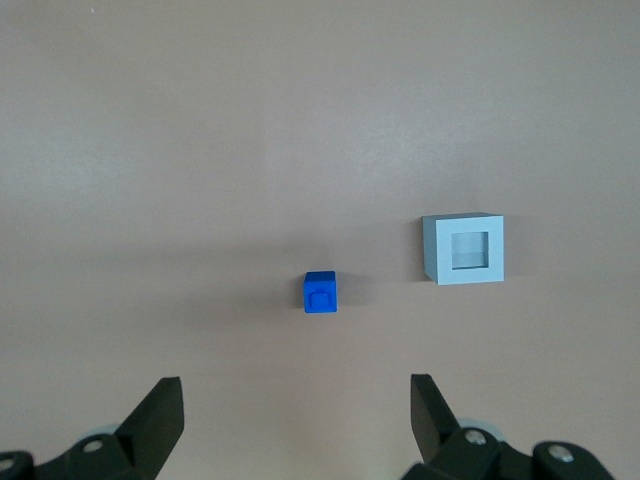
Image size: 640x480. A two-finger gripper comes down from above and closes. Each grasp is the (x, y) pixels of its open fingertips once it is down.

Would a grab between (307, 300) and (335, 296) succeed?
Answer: No

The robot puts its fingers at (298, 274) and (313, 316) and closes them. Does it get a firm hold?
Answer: Yes

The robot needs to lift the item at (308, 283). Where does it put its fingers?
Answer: [[297, 293], [343, 291]]

